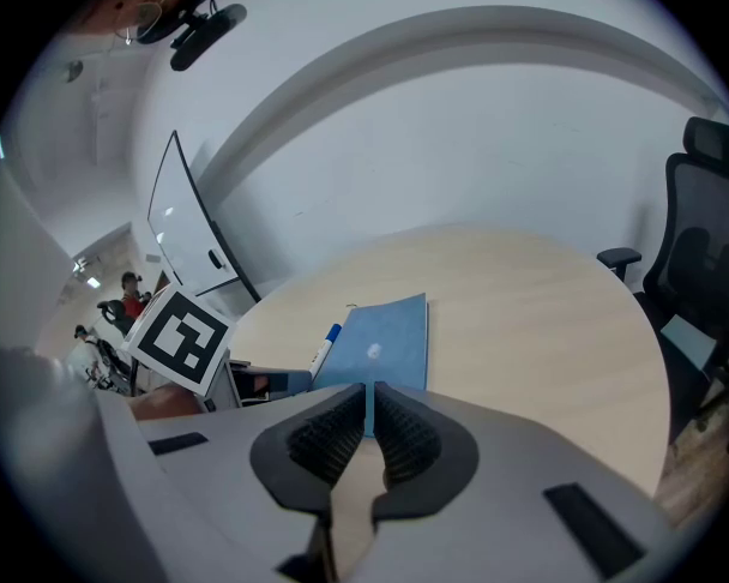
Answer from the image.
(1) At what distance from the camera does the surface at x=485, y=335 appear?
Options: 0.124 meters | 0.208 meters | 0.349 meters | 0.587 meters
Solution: 0.208 meters
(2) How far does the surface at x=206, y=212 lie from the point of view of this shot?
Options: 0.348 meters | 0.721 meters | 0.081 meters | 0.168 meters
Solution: 0.721 meters
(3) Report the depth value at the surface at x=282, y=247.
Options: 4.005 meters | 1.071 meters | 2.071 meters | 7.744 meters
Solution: 1.071 meters
